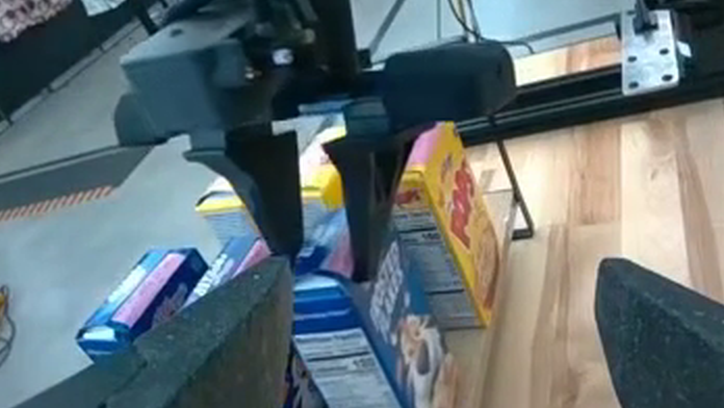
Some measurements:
### Depth estimate for the surface at (194, 184), please. Roughly is fine. Say it as you would aloud.
three hundred seven centimetres

### Estimate how far the surface at (606, 311) lies from the surface at (80, 265) in the physical scene. Roughly is fine. Say it as you would aloud.
three hundred three centimetres

### Report the point-to-point distance between the surface at (473, 367) and the surface at (460, 184). Roughly is fine. Say it as you would aloud.
eleven centimetres

### For this image, determine the depth of the surface at (473, 367). Roughly is fine. Say it as you would aloud.
forty centimetres

### Tell me the distance from the viewpoint to the surface at (209, 279). Roughly is fine. Say it as you would aloud.
thirty-six centimetres

### Is the surface at (80, 265) less than 200 centimetres from the camera? Yes or no?
no

